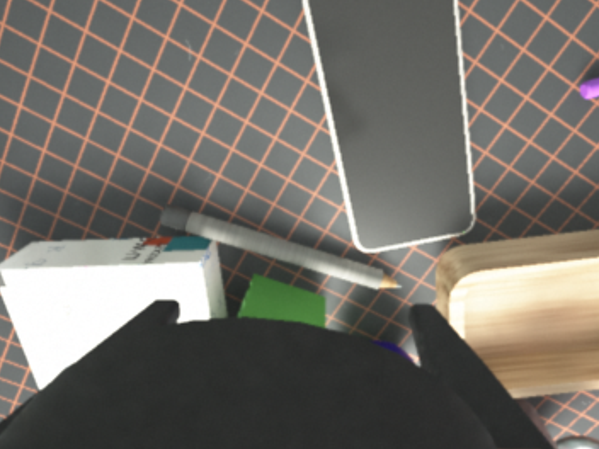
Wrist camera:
Q1. I need to know which is nearer the camera, the box at (102, 291) or the phone at (395, 96).
A1. the phone

Q2. Measure the straight-line distance from the marker at (274, 247) to the phone at (395, 96). Measure in centimeters.
A2. 10.7 cm

Q3. camera to the tray at (564, 310) distance pls
Measure in centimeters.
A3. 24.6 cm

Q4. For this image, is the camera closer to point (330, 16) or not, when compared with point (19, 80)? Write 1 for yes and 0 for no.
A4. 1

Q5. In this image, is the marker at (274, 247) over 10 cm away from the camera? Write 1 for yes and 0 for no.
A5. 1

Q6. How far is point (235, 50) from me, looking through this camera in centimeters?
A6. 19.4 cm

Q7. Using depth, how far is the box at (102, 291) from point (371, 77) in centimeters?
A7. 18.1 cm

